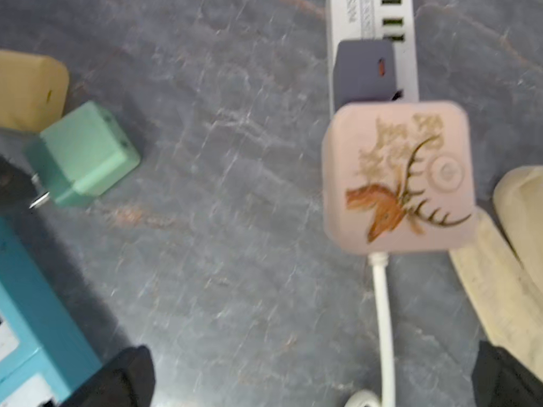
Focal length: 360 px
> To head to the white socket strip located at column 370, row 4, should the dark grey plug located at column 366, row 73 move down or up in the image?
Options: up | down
up
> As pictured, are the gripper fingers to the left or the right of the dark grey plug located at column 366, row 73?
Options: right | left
left
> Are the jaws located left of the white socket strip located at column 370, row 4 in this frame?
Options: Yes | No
Yes
